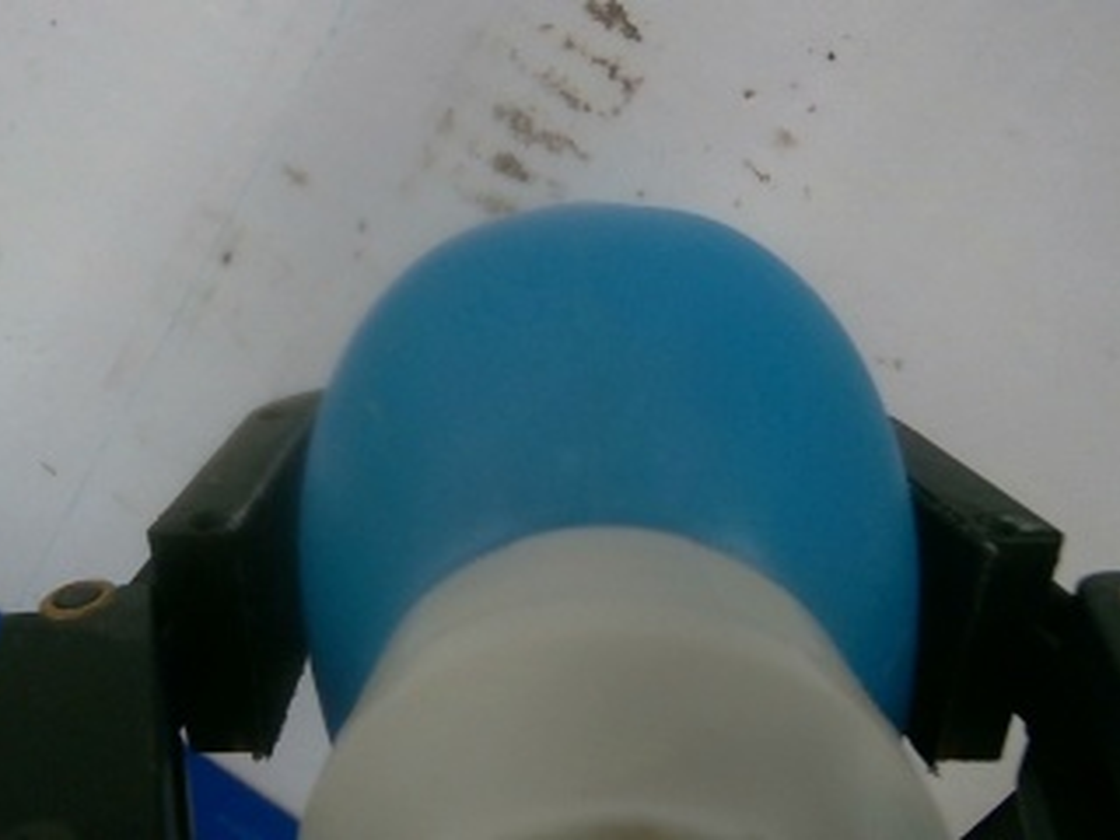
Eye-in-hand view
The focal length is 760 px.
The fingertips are 10.7 centimetres off the table.
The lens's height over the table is 21.5 centimetres.
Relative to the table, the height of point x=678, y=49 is 0.0 centimetres.
